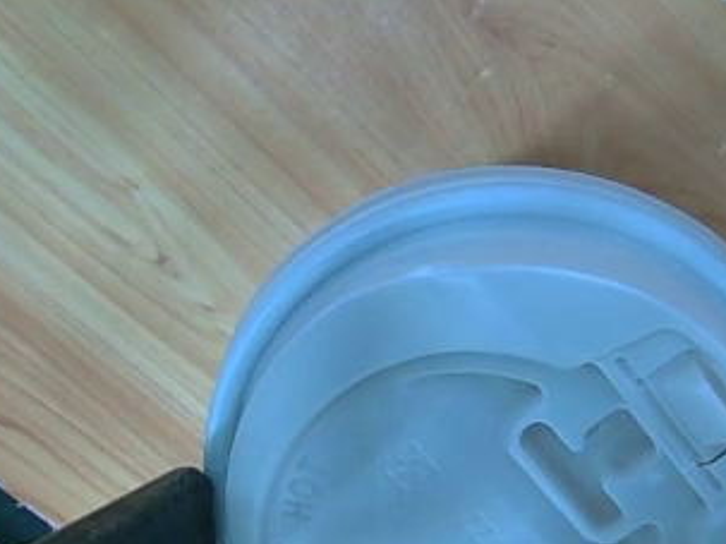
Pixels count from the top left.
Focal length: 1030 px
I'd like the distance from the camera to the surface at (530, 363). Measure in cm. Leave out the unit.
12.6

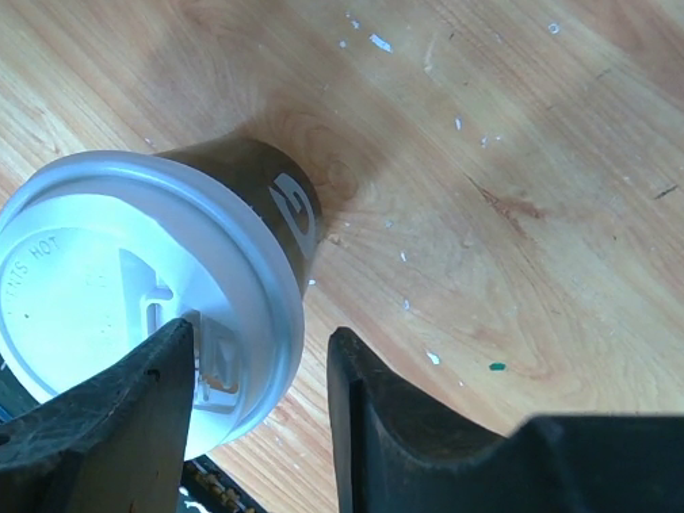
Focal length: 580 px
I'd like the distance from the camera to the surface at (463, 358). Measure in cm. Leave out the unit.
24.2

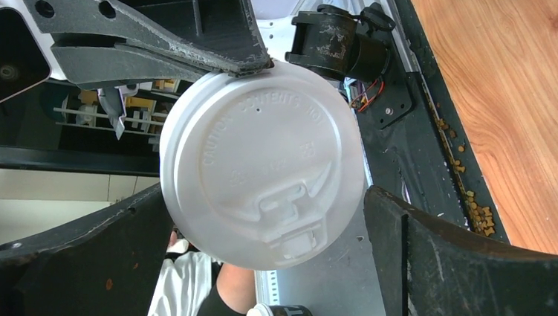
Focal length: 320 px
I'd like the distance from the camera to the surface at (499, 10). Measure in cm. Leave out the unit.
33.1

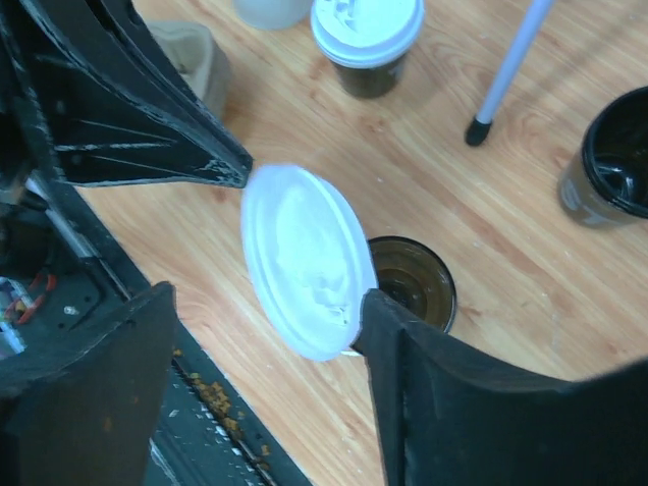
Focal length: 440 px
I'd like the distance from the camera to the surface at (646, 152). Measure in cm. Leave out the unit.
35.1

